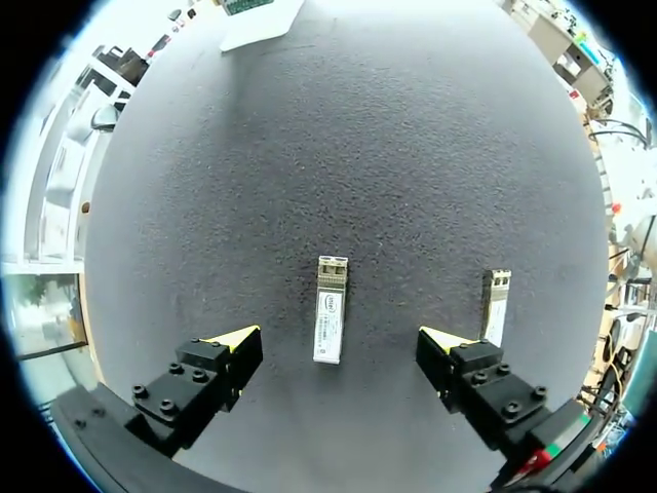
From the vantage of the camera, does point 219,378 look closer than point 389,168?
Yes

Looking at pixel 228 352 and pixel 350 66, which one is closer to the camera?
pixel 228 352

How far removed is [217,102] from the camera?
12.5 cm

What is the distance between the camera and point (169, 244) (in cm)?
11.9

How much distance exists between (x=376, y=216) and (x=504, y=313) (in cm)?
9.6

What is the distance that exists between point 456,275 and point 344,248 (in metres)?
0.06

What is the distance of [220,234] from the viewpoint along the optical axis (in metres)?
0.12

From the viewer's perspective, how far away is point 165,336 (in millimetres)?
115

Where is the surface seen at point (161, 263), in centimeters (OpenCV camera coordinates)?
(-13.0, 0.9, 11.9)

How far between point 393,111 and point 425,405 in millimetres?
183

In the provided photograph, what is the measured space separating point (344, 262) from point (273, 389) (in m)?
0.09

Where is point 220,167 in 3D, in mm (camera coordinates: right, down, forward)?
(-78, -55, 119)

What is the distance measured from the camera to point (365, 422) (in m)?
0.10

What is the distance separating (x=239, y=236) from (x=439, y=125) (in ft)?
0.46

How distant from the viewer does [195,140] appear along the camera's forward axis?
124 millimetres

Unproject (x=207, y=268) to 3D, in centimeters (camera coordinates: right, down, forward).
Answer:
(-8.0, 1.1, 11.5)

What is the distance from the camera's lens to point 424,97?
11.2 cm

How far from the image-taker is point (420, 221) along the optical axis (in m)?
0.11

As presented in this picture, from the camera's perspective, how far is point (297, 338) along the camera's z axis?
0.11 metres

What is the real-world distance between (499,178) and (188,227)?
0.676 ft
